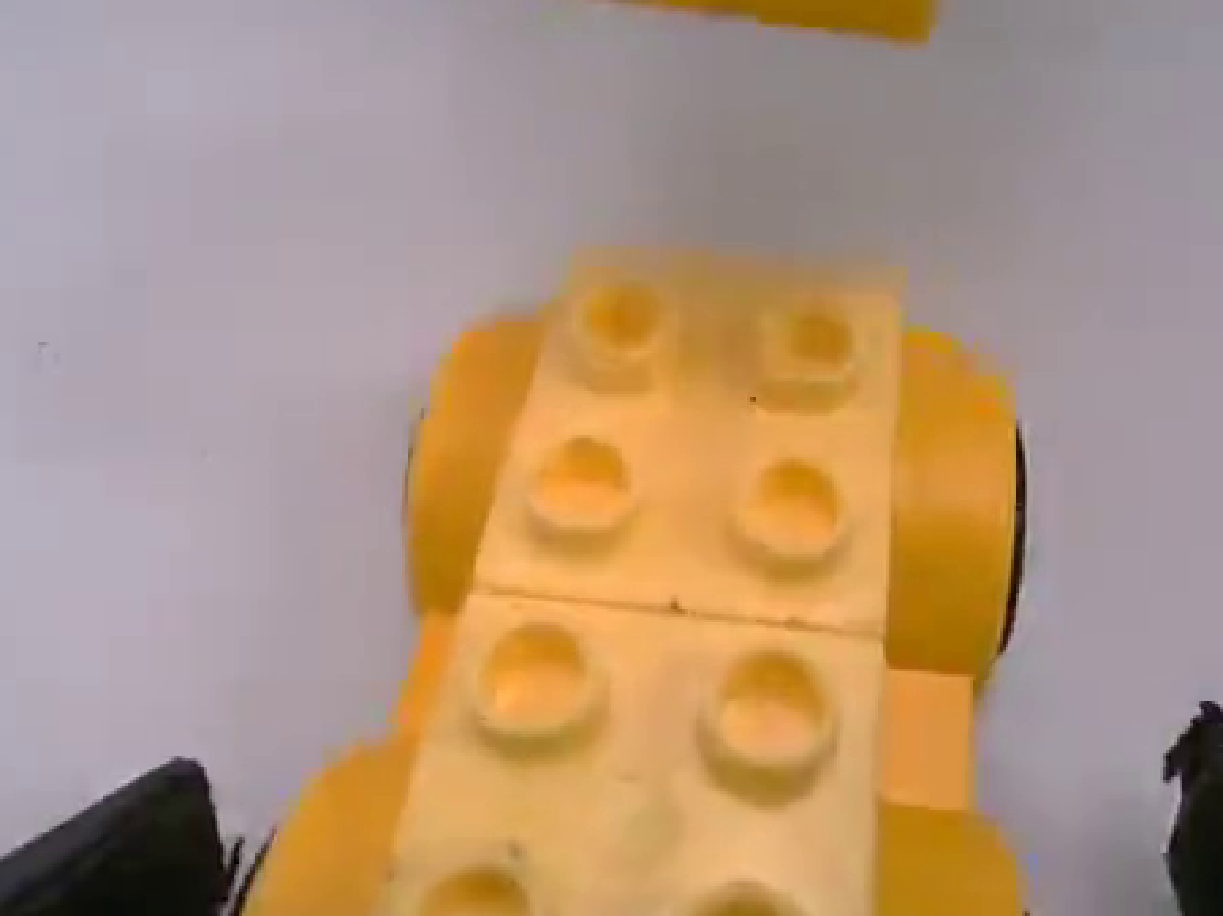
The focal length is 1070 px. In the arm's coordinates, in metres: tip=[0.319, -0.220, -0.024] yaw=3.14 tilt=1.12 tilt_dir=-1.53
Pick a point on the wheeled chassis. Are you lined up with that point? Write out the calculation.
Wheeled chassis: at (686, 612)
Where the gripper would land if lowered straight down: (697, 814)
Offset right in the picture ≈ 0.001 m
Offset up in the picture ≈ 0.007 m
Picture right, in the arm's axes = (cos(yaw), sin(yaw)) = (cos(3.14), sin(3.14)) = (-1.000, 0.002)
Picture up, in the arm's axes = (-sin(yaw), cos(yaw)) = (-0.002, -1.000)
Move = offset right × picture right + offset up × picture up = 0.001 × (-1.000, 0.002) + 0.007 × (-0.002, -1.000) = (-0.001, -0.007) m
New position = tip + move = (0.319, -0.220) + (-0.001, -0.007) = (0.318, -0.227) m
Length of the move = √((-0.001)² + (-0.007)²) = 0.007 m
Lined up (within 0.02 m)? 0.007 < 0.02, so yes
